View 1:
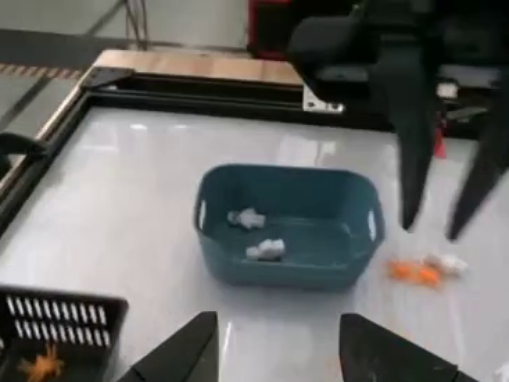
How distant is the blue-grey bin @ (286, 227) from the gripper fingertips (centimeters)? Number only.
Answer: 33.2
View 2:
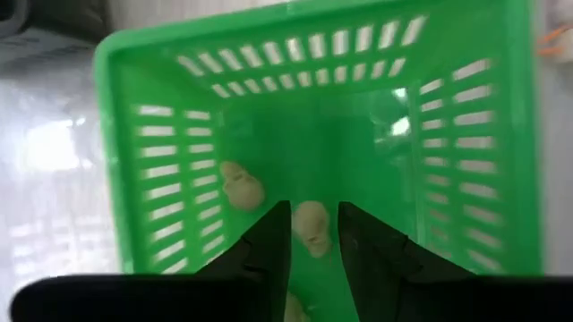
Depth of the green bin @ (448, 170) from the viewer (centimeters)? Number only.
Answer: 10.1
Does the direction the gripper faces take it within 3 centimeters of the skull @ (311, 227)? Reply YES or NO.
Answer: YES
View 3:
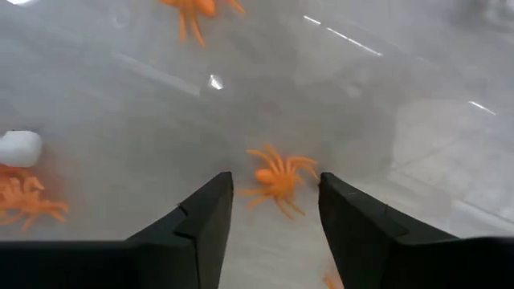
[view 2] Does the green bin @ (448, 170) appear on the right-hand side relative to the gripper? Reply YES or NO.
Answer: YES
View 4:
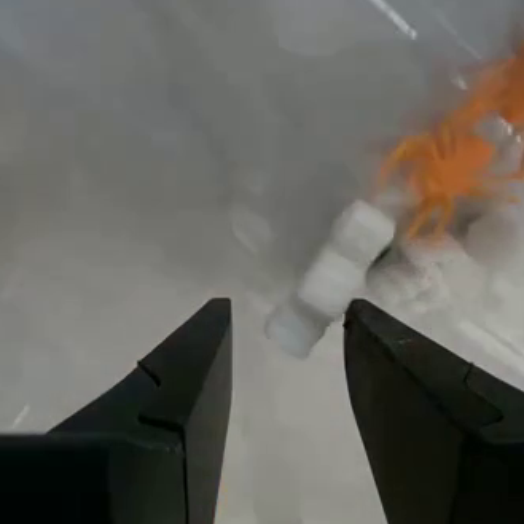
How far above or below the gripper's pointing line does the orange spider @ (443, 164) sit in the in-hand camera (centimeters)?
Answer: up 3.1
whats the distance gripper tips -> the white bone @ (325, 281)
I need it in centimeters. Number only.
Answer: 1.2
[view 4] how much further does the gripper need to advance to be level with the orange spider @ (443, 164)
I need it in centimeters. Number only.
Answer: 1.7
